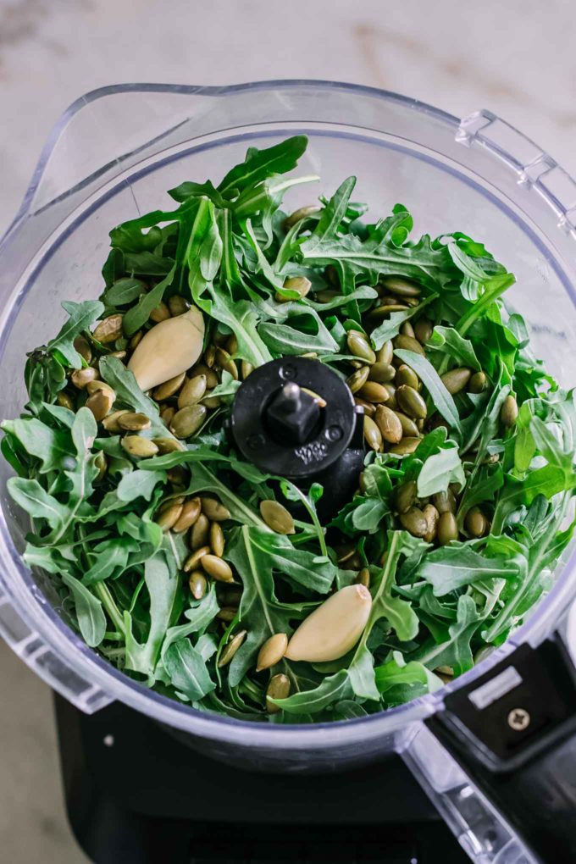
The vector from the arugula leaf @ (432, 385) to the peeled garlic clove @ (331, 627) has a length of 8.5 cm.
The estimate for the length of the peeled garlic clove @ (331, 627) is 3.2 cm.
From the viewpoint of this photo, the peeled garlic clove @ (331, 627) is 43.6 cm away.
The peeled garlic clove @ (331, 627) is approximately 1.6 cm in width.
